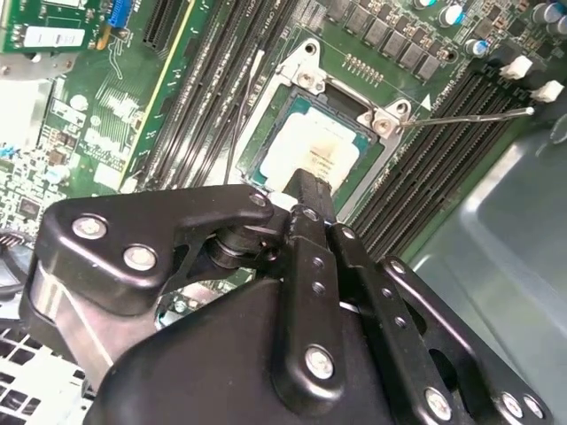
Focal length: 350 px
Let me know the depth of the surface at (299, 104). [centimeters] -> 18.1
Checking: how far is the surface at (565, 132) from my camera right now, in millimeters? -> 165
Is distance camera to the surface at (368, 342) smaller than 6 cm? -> Nope.
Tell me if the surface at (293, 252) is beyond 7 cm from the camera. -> Yep.
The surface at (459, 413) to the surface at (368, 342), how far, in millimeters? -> 23
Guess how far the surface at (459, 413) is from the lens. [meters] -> 0.069
